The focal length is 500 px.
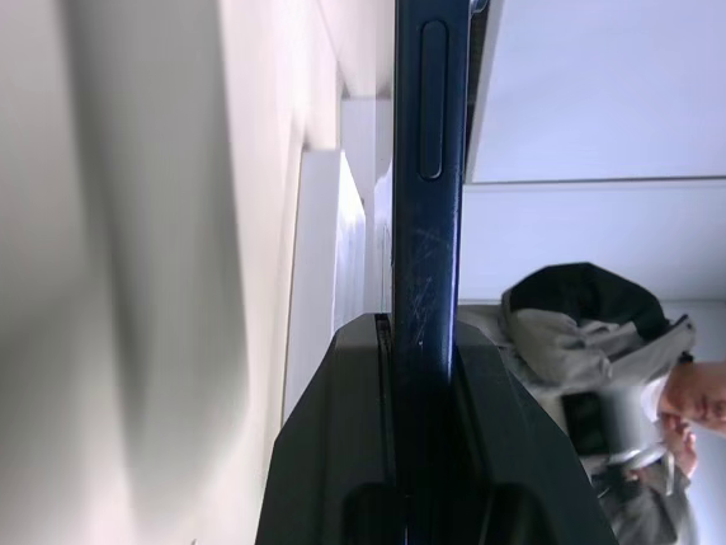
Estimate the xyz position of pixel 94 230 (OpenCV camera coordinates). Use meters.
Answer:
(-0.052, -0.008, 0.095)

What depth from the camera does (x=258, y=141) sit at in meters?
0.188

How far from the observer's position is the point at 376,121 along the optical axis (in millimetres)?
398

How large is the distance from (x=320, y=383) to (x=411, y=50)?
4.9 cm

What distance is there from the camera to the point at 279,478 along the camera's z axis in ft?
0.200

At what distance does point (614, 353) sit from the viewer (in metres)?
0.895

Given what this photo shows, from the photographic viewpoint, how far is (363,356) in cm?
7.7

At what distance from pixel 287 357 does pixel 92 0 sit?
0.163m

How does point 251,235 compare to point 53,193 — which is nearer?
point 53,193

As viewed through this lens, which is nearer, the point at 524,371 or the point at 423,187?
the point at 423,187

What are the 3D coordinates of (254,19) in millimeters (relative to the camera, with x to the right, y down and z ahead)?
(-40, -93, 184)

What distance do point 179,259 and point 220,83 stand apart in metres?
0.062

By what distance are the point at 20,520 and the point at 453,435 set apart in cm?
7.1

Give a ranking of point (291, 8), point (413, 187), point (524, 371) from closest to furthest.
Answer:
point (413, 187) → point (291, 8) → point (524, 371)

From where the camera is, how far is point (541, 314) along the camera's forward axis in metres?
0.890

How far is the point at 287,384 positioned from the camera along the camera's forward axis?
0.745 ft

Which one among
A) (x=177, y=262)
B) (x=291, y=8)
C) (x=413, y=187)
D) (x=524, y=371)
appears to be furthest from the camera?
(x=524, y=371)

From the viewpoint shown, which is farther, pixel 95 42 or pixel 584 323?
pixel 584 323

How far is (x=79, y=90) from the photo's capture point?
92mm

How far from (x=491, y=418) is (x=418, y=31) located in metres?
0.052

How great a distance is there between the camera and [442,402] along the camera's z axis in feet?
0.232

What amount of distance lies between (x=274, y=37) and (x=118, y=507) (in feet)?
0.605

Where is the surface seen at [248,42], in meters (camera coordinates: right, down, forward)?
(-0.041, -0.082, 0.178)
